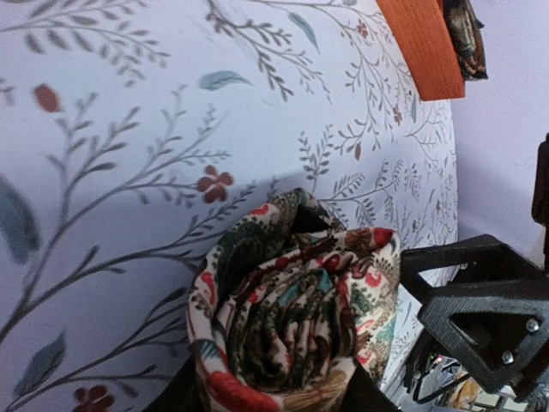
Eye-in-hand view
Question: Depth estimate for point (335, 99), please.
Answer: Point (335, 99) sits about 15.2 centimeters away.

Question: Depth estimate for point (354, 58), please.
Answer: Point (354, 58) sits about 16.8 centimeters away.

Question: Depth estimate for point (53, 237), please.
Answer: Point (53, 237) sits about 6.4 centimeters away.

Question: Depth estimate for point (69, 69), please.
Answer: Point (69, 69) sits about 6.4 centimeters away.

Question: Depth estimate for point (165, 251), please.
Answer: Point (165, 251) sits about 8.9 centimeters away.

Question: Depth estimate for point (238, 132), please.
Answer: Point (238, 132) sits about 10.7 centimeters away.

